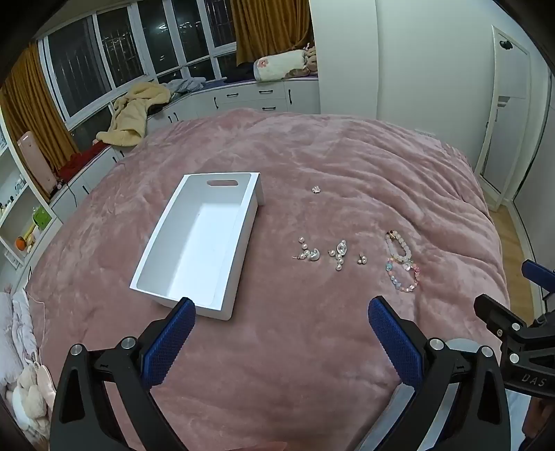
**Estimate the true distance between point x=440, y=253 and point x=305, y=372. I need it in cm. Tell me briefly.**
Estimated: 34.2 cm.

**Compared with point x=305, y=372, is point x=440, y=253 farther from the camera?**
Yes.

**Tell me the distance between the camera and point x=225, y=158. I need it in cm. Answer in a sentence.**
I'd estimate 64.4 cm.

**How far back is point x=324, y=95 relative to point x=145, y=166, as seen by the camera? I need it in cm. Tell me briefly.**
Looks like 34.2 cm.

